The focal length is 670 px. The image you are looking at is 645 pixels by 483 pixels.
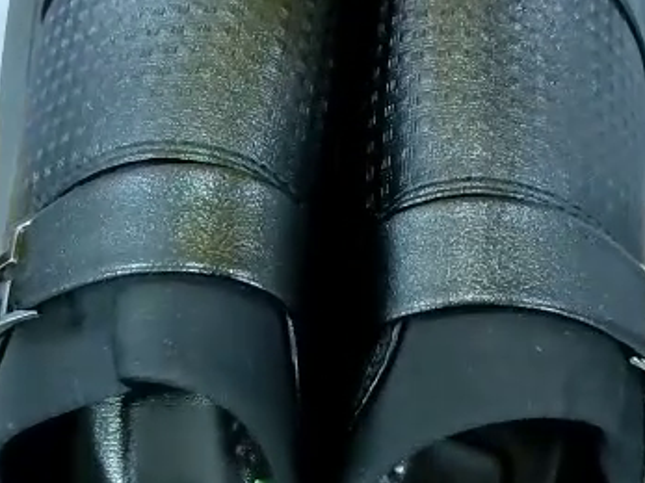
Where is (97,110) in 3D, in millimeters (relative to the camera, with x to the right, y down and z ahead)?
(-41, -25, 120)

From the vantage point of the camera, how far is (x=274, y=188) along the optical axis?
0.118 m

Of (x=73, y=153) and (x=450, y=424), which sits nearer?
(x=450, y=424)

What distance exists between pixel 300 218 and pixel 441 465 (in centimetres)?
5.4

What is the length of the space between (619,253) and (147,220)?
8.2cm

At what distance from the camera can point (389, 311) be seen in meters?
0.110

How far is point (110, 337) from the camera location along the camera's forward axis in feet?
0.332

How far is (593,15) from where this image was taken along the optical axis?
0.133 metres

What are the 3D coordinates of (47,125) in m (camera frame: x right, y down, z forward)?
(-0.053, -0.024, 0.124)

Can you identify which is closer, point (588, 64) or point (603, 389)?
point (603, 389)

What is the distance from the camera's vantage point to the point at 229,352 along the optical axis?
103 mm

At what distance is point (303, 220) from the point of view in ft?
0.396

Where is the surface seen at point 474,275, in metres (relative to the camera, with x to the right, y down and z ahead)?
(0.025, 0.005, 0.106)

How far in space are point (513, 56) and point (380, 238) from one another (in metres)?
0.045

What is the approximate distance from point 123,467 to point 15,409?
0.098 ft

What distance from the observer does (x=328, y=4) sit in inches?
5.38

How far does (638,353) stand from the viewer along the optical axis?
0.106 metres

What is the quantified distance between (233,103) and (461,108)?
0.136 feet

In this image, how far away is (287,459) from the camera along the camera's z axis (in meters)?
0.105
